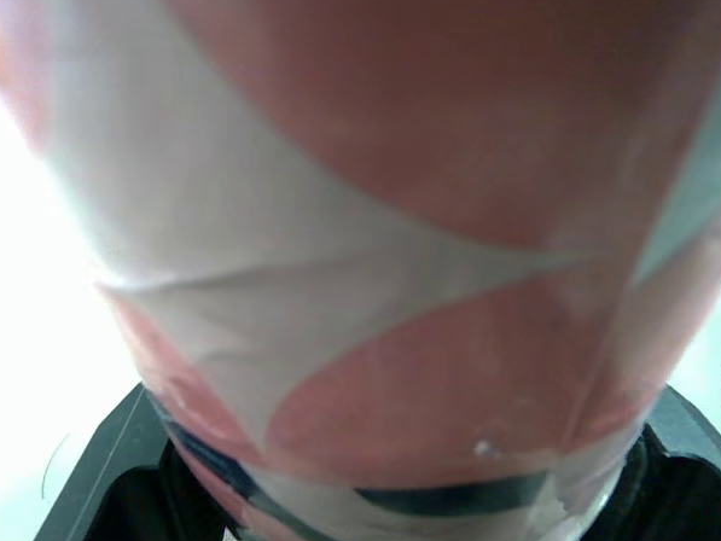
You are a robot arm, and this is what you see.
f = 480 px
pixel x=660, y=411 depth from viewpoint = 6.4 cm.
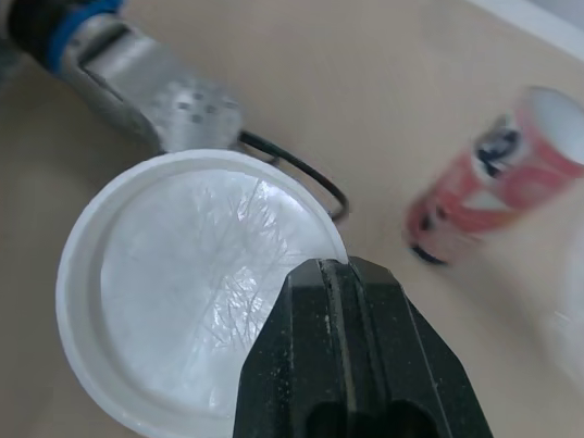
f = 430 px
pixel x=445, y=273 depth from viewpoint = 36.9 cm.
